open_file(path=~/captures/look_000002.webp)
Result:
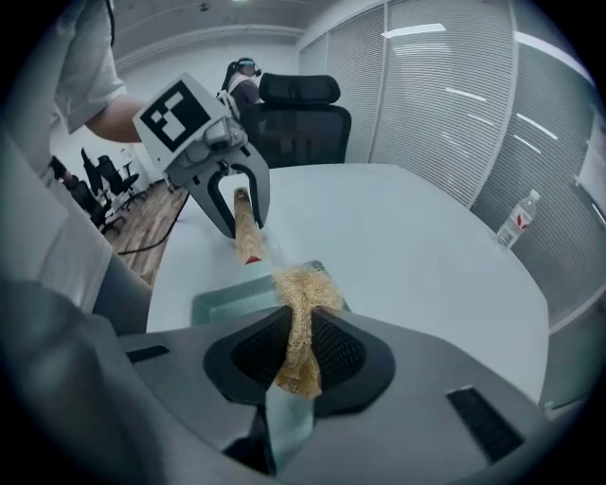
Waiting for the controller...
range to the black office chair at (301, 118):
0.462 m
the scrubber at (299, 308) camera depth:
0.106 m
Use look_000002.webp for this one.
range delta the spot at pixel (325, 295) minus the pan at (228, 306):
-0.041 m
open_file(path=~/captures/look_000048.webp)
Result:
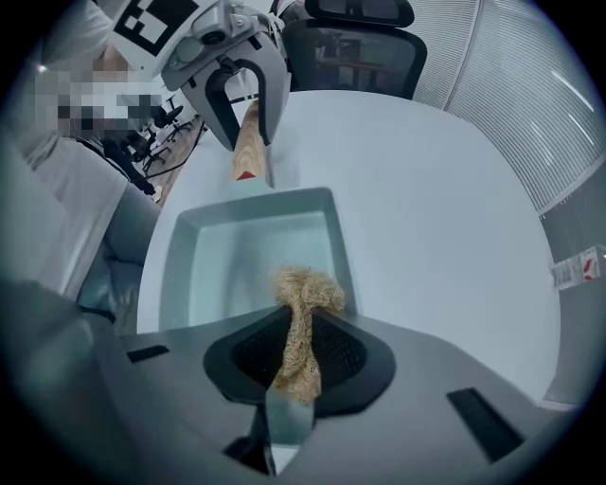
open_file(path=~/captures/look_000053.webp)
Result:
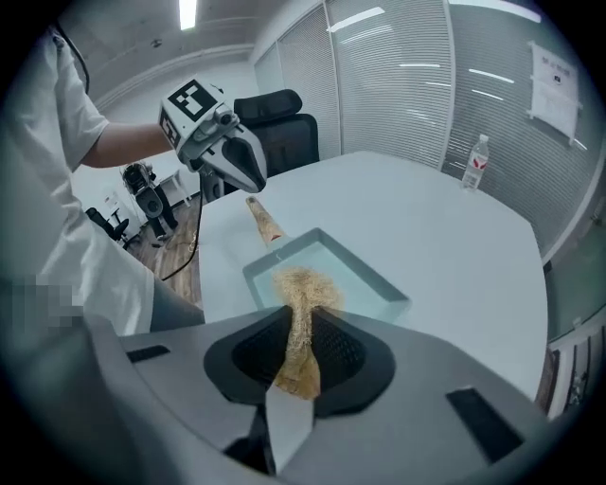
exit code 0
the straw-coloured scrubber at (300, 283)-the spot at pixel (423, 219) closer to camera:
the straw-coloured scrubber at (300, 283)
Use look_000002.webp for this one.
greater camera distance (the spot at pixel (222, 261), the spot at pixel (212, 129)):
the spot at pixel (222, 261)
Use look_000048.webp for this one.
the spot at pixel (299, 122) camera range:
0.217 m
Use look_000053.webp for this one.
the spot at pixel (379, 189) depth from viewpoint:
0.372 m
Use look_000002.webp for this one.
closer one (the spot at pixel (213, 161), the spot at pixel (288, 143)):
the spot at pixel (213, 161)
